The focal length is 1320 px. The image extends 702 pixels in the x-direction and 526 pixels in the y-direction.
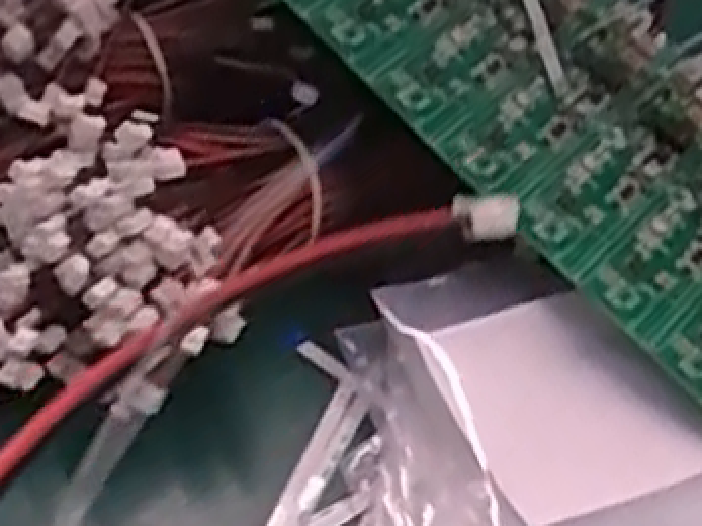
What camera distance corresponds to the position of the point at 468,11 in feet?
1.078

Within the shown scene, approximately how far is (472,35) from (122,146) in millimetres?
89

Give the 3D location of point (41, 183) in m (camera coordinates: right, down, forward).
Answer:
(-0.073, -0.019, 0.307)

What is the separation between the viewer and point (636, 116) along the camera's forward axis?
331mm

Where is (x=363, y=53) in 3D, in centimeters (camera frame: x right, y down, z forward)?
(0.3, -4.9, 30.9)

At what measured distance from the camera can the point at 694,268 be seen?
317mm

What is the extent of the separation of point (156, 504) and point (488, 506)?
99 mm

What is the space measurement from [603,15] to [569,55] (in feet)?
0.055

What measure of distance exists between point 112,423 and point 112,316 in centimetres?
3.4

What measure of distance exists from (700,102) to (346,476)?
128mm

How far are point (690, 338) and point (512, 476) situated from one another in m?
0.055

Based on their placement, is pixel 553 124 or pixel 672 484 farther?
pixel 553 124

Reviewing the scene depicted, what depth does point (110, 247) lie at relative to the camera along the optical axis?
0.993 ft

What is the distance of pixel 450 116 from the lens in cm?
31.2

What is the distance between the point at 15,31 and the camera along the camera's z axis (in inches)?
12.75

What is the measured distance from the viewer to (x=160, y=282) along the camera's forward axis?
0.307 metres

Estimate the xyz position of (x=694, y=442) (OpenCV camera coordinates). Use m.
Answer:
(0.074, 0.039, 0.297)

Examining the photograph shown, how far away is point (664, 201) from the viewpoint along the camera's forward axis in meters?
0.323

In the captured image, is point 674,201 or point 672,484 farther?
point 674,201

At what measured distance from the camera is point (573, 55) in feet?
1.090
